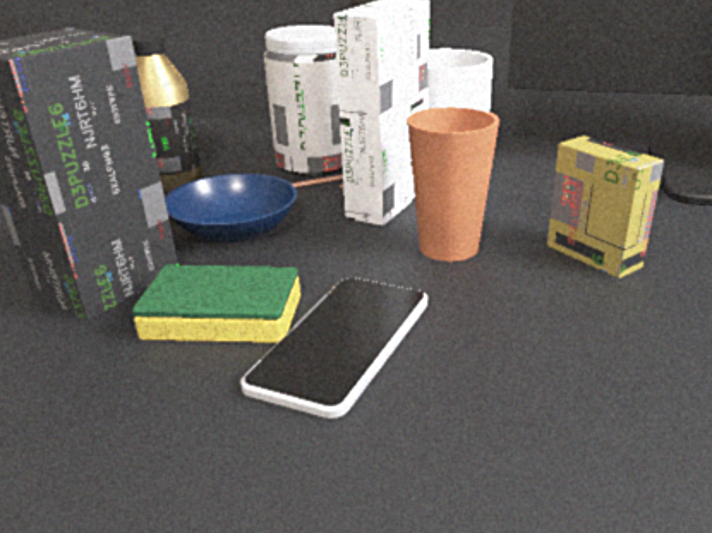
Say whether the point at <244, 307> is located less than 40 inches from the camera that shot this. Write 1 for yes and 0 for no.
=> 1
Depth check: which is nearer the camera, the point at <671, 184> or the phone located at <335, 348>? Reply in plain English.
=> The phone located at <335, 348> is nearer the lens.
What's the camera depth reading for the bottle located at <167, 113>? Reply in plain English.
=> 26.7 inches or so.
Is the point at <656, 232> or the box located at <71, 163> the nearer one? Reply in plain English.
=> The box located at <71, 163> sits closer.
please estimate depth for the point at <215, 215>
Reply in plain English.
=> I'd say 25.1 inches.
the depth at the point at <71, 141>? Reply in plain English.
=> I'd say 17.8 inches.
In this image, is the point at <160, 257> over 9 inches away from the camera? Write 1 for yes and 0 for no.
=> 1
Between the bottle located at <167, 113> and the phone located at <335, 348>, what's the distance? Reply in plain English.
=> I'd say 13.9 inches.
